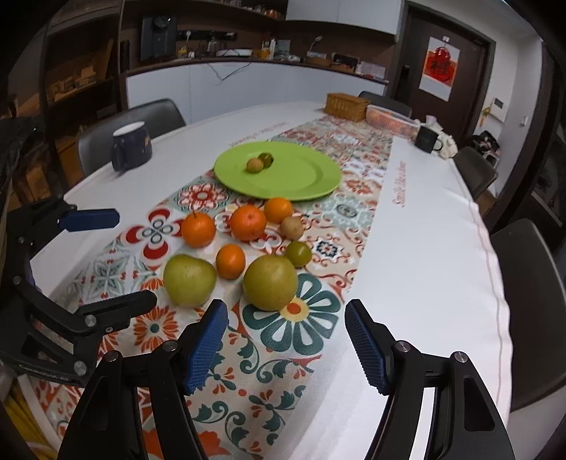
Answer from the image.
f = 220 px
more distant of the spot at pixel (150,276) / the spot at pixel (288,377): The spot at pixel (150,276)
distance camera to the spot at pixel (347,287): 22.4 centimeters
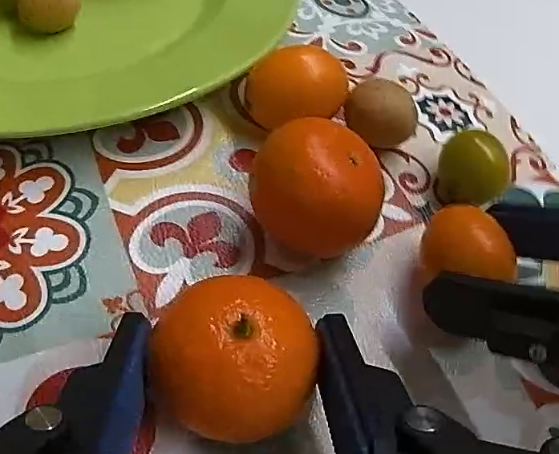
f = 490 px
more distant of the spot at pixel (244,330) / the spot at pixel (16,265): The spot at pixel (16,265)
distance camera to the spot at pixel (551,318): 10.5 centimeters
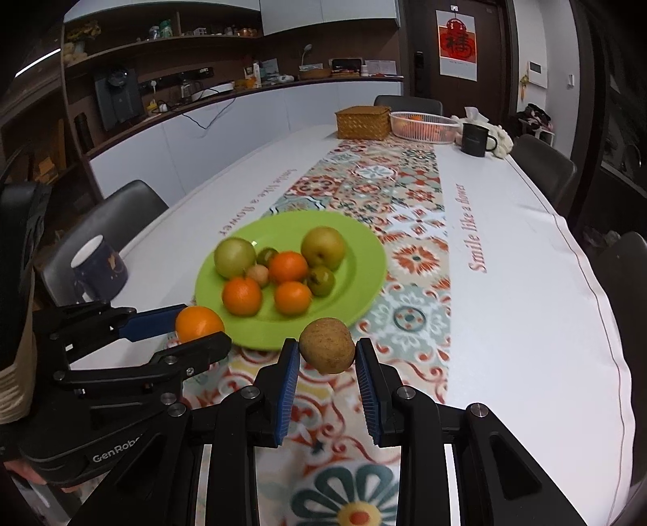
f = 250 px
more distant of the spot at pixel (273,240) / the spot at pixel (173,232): The spot at pixel (173,232)
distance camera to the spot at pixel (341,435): 16.0 centimeters
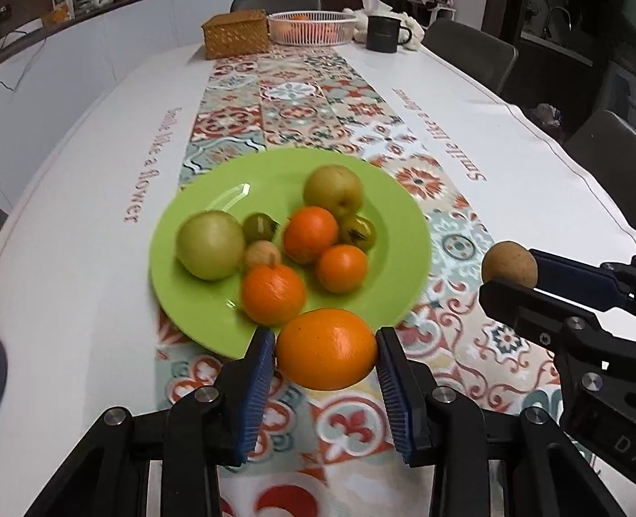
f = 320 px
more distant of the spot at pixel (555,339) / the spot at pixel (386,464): The spot at pixel (386,464)
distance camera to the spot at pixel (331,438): 16.3 centimeters
